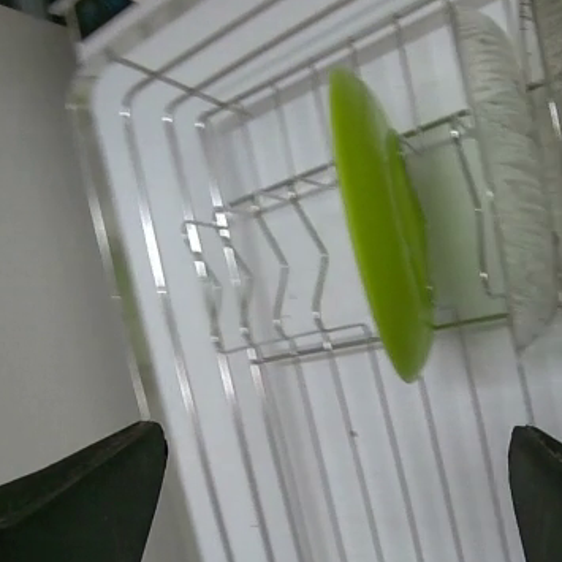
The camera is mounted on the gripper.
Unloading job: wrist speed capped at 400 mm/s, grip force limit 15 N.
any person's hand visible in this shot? No, no hand in view.
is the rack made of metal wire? Yes, metal wire.
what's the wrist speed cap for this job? The wrist speed is capped at 400 mm/s.
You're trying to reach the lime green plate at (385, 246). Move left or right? right
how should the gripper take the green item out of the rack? Pinch it gently across its thin edge and pull it straight out along its slot so it doesn't catch on the wires.
